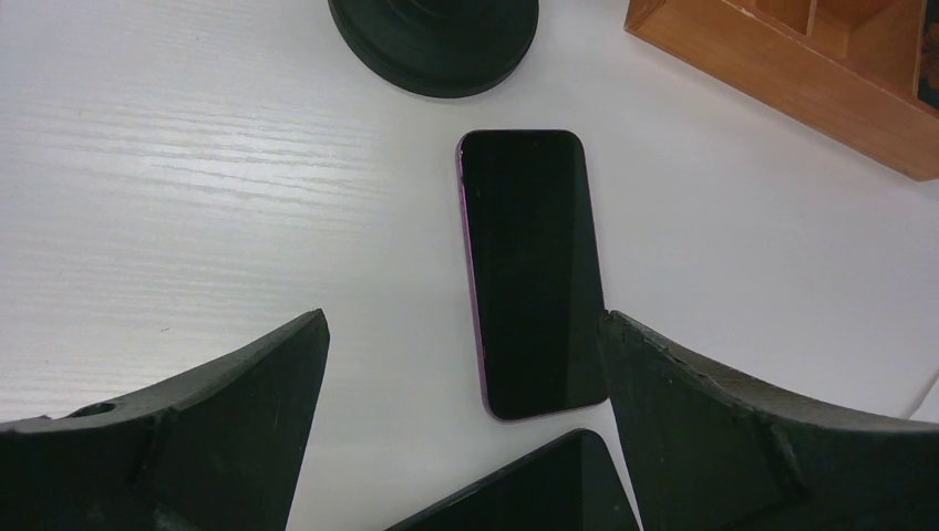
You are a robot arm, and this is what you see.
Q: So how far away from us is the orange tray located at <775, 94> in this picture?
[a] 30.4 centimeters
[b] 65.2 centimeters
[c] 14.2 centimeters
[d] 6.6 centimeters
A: a
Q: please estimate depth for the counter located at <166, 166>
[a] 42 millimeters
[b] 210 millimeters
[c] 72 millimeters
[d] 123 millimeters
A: b
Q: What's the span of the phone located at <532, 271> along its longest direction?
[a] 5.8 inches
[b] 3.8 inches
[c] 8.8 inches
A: a
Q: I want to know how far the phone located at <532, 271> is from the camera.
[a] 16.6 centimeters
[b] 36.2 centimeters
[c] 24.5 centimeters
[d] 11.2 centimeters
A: c
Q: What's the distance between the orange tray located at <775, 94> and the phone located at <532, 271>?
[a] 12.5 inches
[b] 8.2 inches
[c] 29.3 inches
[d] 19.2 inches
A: b
